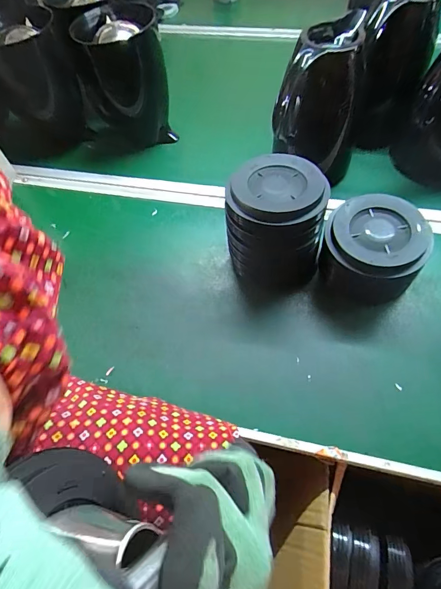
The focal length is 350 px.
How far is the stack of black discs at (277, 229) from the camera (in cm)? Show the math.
Endpoints: (277, 154), (277, 289)
Actual size ≈ 17.6 cm
Apparent size = 289 - 154 = 135 px
Depth = focal length * actual size / apparent size = 350 * 17.6 / 135 = 45.6 cm
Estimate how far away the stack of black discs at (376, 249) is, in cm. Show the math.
Endpoints: (320, 248), (433, 248)
Actual size ≈ 14.4 cm
Apparent size = 433 - 320 = 113 px
Depth = focal length * actual size / apparent size = 350 * 14.4 / 113 = 44.6 cm
